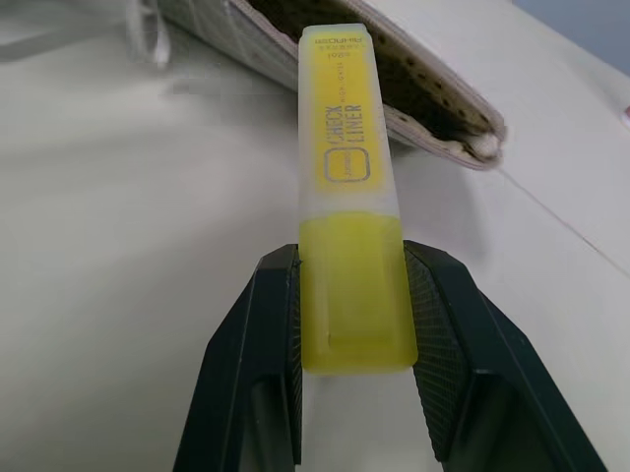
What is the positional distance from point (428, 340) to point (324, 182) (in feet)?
0.153

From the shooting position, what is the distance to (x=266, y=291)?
0.235ft

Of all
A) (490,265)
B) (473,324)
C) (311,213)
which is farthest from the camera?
(490,265)

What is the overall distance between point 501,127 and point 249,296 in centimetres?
14.8

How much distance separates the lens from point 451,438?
65 millimetres

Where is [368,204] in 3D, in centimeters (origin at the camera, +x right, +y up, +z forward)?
(1.4, 0.8, 9.6)

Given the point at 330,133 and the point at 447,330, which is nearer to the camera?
the point at 447,330

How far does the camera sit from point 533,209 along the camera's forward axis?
0.879ft

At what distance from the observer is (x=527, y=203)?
0.271 meters

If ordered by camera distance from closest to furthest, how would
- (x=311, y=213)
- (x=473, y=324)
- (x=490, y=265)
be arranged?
1. (x=473, y=324)
2. (x=311, y=213)
3. (x=490, y=265)

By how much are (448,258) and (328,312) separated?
0.090ft

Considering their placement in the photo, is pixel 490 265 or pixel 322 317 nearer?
pixel 322 317

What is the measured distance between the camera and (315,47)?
12.6 centimetres

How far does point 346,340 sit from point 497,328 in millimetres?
29

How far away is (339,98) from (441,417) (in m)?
0.088

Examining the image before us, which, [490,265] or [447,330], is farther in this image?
[490,265]

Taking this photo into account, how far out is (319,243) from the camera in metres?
0.091

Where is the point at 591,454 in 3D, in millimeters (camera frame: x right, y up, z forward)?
(39, -30, 53)

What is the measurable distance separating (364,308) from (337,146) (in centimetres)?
4.6

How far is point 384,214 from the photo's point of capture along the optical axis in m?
0.094

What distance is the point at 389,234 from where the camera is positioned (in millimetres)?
91

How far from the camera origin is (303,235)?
0.095 meters

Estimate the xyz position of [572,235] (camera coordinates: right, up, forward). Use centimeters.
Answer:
(18.0, 0.0, 26.4)
